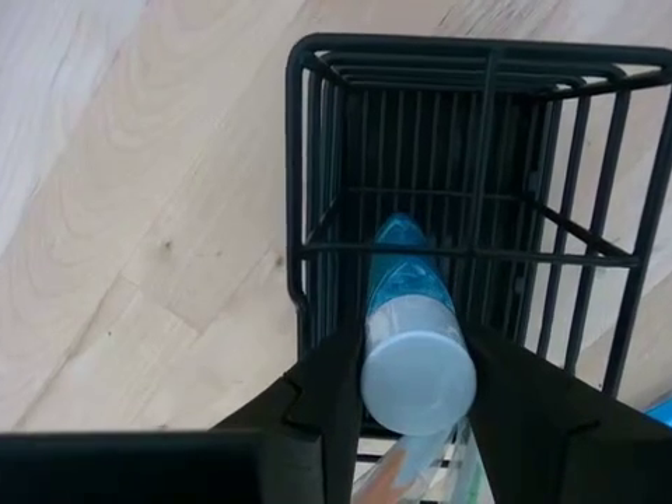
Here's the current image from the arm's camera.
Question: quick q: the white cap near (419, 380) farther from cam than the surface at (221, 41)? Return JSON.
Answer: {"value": false}

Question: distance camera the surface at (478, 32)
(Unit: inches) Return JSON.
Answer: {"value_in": 6.5}

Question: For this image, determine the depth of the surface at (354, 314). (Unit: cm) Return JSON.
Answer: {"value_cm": 19.9}

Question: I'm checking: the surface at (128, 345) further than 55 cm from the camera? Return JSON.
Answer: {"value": false}

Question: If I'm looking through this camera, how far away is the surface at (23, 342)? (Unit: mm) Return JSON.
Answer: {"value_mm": 234}

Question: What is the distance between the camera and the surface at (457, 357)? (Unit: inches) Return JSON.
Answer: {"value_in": 3.2}

